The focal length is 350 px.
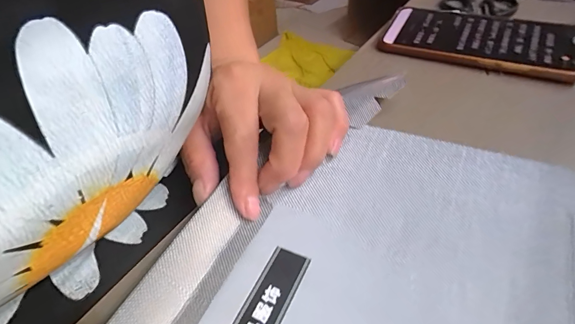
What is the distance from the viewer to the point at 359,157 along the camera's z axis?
0.221 m

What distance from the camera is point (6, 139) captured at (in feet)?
0.377

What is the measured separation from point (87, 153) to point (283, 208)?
106 mm

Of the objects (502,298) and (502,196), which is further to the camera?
(502,196)

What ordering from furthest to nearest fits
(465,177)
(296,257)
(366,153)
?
(366,153)
(465,177)
(296,257)

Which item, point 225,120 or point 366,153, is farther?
point 366,153

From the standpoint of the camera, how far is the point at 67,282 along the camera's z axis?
0.581 ft

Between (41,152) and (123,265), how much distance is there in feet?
0.305

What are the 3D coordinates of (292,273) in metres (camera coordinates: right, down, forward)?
(0.003, 0.055, 0.175)

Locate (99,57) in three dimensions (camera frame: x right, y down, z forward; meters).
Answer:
(-0.071, -0.040, 0.134)

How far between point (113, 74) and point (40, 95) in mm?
26

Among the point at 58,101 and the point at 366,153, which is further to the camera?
the point at 366,153

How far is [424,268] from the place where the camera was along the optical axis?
6.76 inches

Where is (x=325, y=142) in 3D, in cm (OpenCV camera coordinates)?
(2.2, -1.1, 20.4)

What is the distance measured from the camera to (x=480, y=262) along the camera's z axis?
168 millimetres

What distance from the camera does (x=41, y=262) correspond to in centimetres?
14.0

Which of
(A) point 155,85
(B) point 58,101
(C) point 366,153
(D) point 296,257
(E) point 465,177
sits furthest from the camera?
(C) point 366,153

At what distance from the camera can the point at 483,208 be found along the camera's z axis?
0.186m

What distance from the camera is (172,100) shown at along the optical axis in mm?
159

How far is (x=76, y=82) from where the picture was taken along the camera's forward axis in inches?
5.04

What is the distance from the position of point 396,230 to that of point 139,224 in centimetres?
14.6

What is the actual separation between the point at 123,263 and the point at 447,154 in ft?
0.644
